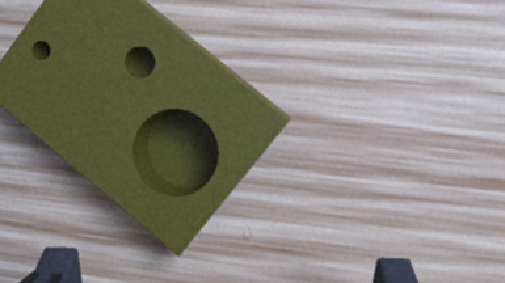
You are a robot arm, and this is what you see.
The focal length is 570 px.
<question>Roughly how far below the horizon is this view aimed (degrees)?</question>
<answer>82°</answer>
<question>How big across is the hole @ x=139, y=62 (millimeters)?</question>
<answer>10 mm</answer>
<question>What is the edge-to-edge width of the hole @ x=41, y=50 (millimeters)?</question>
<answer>7 mm</answer>
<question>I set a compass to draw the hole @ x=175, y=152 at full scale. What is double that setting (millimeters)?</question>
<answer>28 mm</answer>
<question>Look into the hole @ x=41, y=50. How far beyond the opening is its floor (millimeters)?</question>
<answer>11 mm</answer>
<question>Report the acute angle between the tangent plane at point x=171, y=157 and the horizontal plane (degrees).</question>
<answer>0°</answer>
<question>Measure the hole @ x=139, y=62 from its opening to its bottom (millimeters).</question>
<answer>10 mm</answer>
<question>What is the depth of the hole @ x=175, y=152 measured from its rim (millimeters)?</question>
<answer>17 mm</answer>
